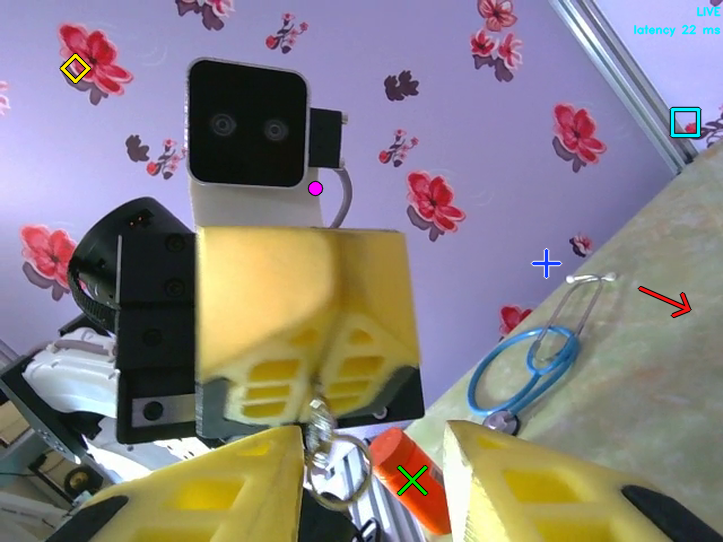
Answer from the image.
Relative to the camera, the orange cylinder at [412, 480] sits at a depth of 44cm.
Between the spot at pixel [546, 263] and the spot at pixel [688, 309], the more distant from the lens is the spot at pixel [546, 263].
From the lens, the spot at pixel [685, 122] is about 72cm away.
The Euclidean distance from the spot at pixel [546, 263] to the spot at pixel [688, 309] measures 31cm.
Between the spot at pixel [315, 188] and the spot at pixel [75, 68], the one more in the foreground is the spot at pixel [315, 188].
